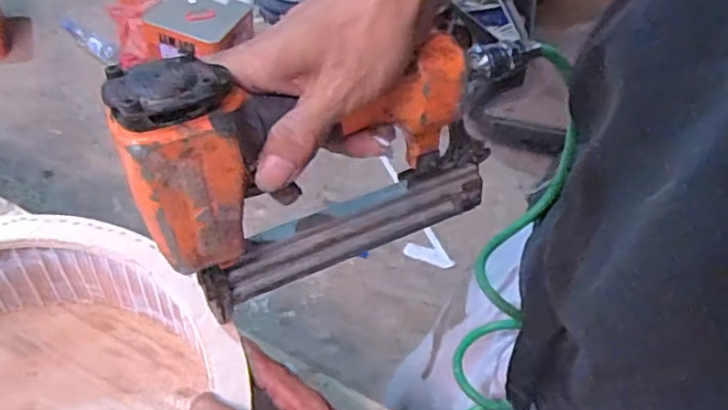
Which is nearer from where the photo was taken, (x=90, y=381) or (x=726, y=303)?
(x=726, y=303)

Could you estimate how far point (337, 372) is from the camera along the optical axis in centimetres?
136.7

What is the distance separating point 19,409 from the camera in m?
0.455

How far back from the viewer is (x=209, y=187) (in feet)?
1.042

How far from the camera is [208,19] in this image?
174.4 centimetres

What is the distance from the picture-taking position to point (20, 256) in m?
0.458

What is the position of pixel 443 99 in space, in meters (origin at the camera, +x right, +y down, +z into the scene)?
(0.046, -0.062, 0.370)

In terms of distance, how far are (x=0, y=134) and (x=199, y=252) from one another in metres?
1.597

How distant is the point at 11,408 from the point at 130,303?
0.107 meters

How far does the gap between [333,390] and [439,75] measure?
0.863 feet

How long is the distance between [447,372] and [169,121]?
53.8 centimetres

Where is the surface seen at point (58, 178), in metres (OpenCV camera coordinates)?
(-0.792, -0.070, 1.640)

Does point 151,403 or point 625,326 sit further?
point 151,403

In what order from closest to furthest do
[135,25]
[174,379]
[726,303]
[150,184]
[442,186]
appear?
[726,303] < [150,184] < [442,186] < [174,379] < [135,25]

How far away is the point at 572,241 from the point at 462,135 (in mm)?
112

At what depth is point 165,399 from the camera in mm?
473

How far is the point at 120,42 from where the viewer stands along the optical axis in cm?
194.6

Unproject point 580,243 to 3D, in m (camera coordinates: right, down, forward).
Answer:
(0.125, 0.022, 0.367)

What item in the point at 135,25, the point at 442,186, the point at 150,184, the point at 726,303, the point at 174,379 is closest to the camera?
the point at 726,303

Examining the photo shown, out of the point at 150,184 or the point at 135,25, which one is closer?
the point at 150,184

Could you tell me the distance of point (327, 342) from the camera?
1383mm

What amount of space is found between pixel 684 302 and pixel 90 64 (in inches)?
74.18

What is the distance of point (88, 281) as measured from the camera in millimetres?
489
